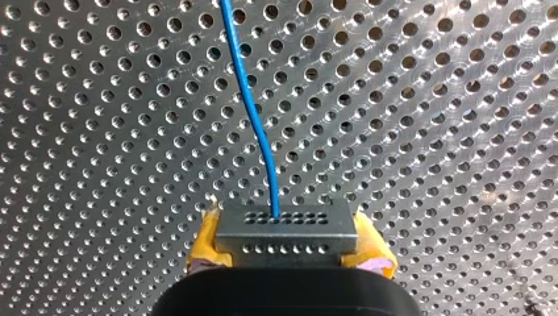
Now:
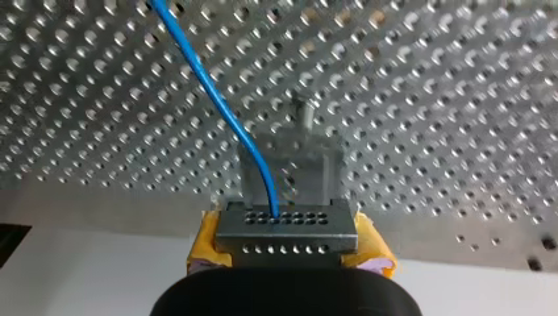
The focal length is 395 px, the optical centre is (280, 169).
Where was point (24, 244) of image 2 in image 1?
out of view
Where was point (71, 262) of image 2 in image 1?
out of view
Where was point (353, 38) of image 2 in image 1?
out of view
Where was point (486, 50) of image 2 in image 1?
out of view
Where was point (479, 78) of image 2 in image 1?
out of view
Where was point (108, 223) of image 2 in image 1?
out of view
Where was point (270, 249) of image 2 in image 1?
moved
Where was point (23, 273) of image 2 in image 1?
out of view
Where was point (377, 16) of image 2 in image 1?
out of view
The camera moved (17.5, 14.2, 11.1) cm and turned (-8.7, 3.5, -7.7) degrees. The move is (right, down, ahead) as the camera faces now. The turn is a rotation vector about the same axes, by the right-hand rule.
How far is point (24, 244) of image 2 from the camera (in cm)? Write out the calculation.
Same point in image 1: out of view, so can't triangulate
Estimated depth ~ 94.1 cm
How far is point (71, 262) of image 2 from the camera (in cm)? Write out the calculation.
Same point in image 1: out of view, so can't triangulate
Estimated depth ~ 89.6 cm
